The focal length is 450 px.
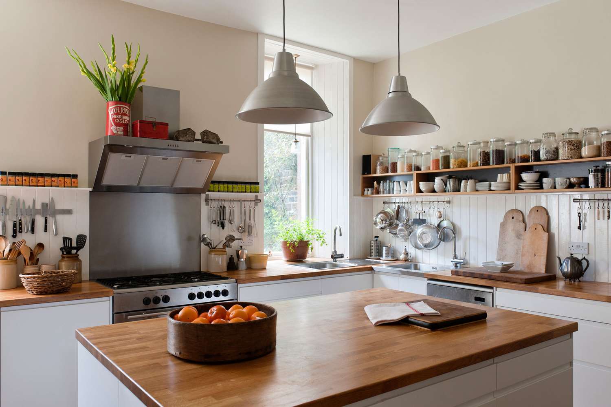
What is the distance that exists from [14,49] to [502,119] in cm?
400

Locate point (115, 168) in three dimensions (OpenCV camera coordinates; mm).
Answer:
(-1412, -262, 3389)

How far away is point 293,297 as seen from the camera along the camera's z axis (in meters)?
3.91

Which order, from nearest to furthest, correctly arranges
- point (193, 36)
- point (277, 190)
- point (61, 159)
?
point (61, 159) → point (193, 36) → point (277, 190)

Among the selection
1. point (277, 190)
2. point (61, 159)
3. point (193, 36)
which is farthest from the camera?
point (277, 190)

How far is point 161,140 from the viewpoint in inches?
132

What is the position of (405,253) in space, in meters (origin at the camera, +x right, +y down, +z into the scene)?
(1.06, 0.53, 4.83)

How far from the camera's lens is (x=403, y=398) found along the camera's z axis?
1.49 metres

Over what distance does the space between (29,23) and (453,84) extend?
3.72 metres

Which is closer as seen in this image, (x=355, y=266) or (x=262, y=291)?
(x=262, y=291)

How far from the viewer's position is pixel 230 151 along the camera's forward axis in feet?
14.1

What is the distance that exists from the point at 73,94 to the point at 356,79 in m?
3.00

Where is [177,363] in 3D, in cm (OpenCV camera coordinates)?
(-43, 54, 154)

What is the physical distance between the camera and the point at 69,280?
2.92 metres

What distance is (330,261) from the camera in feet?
15.8

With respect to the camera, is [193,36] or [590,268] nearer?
[590,268]

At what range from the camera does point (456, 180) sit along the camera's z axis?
424 cm

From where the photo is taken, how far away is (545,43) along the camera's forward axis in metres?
3.83

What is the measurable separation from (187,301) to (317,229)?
2152 millimetres

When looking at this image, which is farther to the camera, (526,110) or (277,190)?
(277,190)

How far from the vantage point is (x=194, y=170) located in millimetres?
3762

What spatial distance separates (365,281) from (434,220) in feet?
3.15

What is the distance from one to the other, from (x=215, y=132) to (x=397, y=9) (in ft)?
6.41
